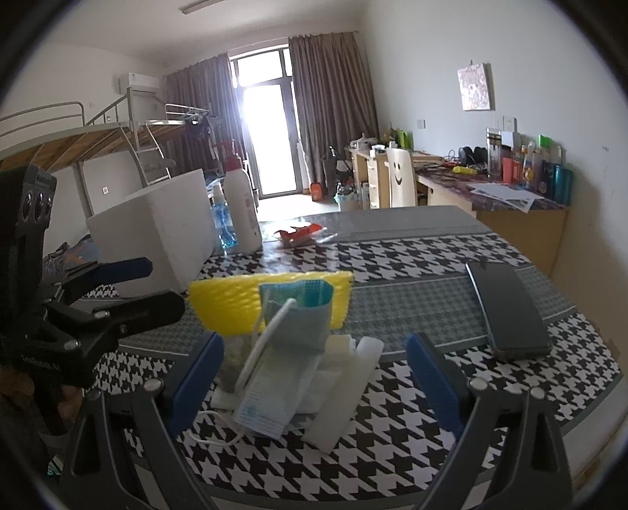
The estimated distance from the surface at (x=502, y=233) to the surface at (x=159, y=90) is 442 cm.
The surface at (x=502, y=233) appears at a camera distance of 52 cm.
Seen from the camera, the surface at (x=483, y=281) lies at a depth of 23 cm.
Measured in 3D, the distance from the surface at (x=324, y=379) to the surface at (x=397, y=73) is 279 cm.
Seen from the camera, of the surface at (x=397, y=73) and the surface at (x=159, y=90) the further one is the surface at (x=159, y=90).
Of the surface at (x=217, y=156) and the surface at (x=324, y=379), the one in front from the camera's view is the surface at (x=324, y=379).
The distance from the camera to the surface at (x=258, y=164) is 349 cm.
